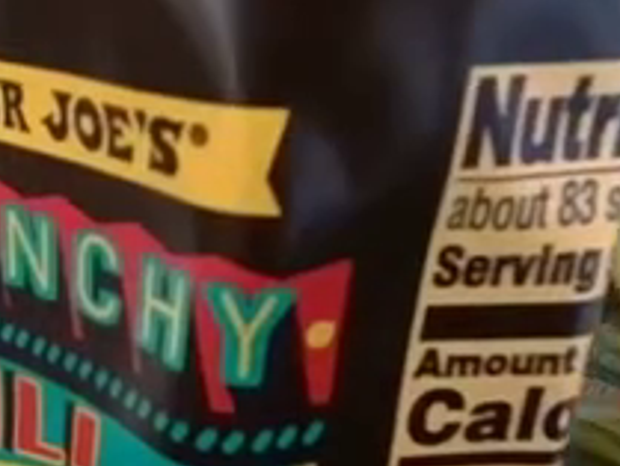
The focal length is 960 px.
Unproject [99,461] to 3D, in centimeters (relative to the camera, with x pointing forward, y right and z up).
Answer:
(6.8, -1.5, -1.7)

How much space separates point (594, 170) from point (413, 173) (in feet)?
0.043

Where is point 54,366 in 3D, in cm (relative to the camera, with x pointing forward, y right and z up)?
(6.9, -1.9, -1.0)

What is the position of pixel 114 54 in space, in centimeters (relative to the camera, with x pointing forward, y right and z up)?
(6.1, -1.3, 1.1)

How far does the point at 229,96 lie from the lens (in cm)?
5.9

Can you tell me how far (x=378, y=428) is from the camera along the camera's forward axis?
0.220ft

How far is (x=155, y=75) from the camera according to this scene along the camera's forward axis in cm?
6.0

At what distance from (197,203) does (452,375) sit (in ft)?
0.069

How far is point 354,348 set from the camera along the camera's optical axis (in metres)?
0.065

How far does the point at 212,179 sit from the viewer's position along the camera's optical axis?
0.061 meters

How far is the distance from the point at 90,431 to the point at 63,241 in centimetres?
1.4

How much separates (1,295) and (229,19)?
28mm

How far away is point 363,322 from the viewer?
0.065 meters

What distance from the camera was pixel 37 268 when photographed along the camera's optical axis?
0.068 metres

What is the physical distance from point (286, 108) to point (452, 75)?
0.033ft

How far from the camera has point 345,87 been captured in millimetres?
60

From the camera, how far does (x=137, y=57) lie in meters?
0.060
